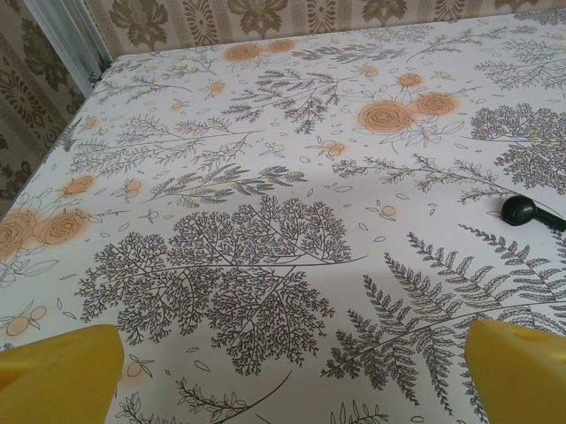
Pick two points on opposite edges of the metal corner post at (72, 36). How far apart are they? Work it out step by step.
Real size ≈ 5.6 cm
Endpoints: (54, 48), (94, 23)
Size in the image = √((94 − 54)² + (48 − 23)²) = 47 px
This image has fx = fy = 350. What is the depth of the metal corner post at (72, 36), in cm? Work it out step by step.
Depth = focal length × real size / size in the image = 350 × 5.6 / 47 = 41.7 cm
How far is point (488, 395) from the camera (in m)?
0.081
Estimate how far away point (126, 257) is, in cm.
20.7
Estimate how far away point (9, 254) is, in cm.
22.0
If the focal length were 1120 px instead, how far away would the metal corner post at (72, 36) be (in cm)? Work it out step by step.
Depth = focal length × real size / size in the image = 1120 × 5.6 / 47 = 133.4 cm
